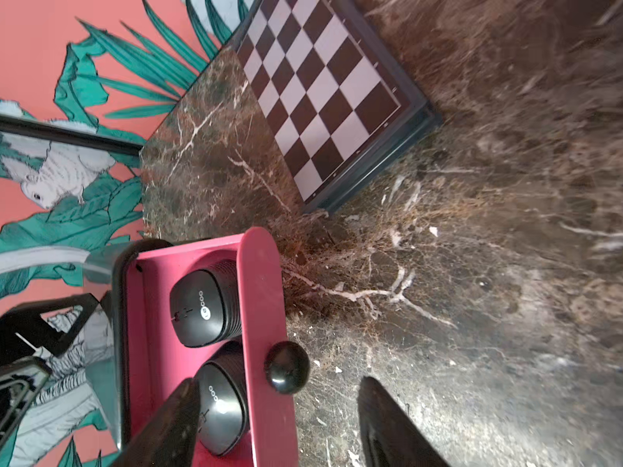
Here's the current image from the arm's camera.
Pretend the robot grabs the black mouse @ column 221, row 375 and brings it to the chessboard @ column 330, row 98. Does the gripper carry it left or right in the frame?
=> right
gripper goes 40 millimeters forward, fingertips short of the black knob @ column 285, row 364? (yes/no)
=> yes
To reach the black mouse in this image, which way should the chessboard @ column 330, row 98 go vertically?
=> down
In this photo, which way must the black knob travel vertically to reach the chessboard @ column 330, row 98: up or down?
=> up
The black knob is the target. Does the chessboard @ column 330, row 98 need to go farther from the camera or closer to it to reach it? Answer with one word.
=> closer
